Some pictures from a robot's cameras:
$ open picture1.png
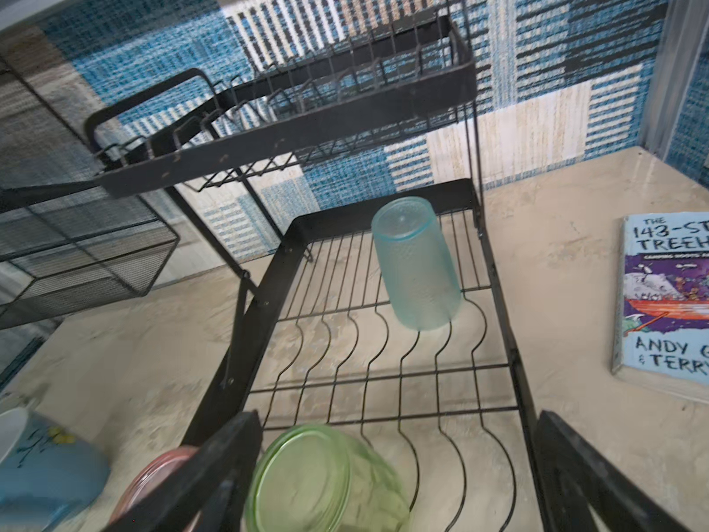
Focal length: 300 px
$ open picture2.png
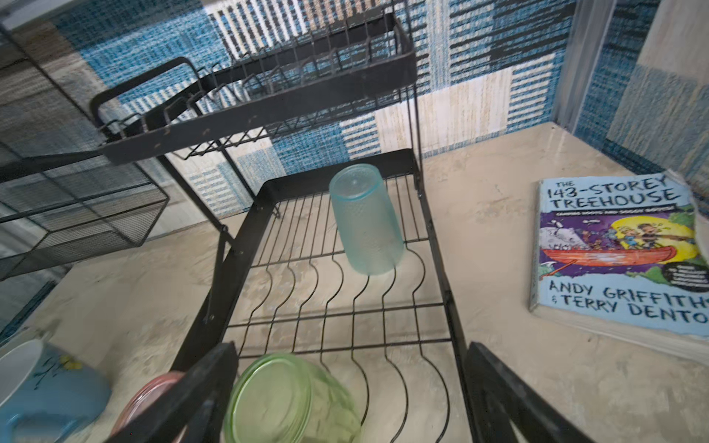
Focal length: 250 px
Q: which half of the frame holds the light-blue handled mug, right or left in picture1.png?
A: left
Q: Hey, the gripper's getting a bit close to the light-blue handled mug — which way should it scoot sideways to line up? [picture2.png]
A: left
